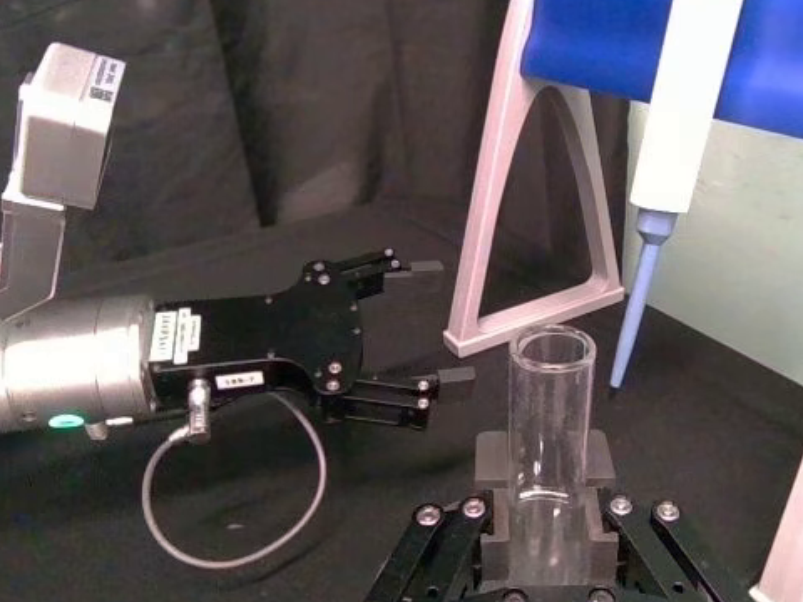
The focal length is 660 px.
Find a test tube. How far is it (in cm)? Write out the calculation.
Location: (561, 550)
Opposite edges: (509, 454), (584, 454)
Size in the image = 584 - 509 = 75 px
Real size: about 1.6 cm
Depth = focal length * real size / size in the image = 660 * 1.6 / 75 = 14.1 cm
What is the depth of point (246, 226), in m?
0.729
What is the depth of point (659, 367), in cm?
49.6
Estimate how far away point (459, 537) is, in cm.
12.9
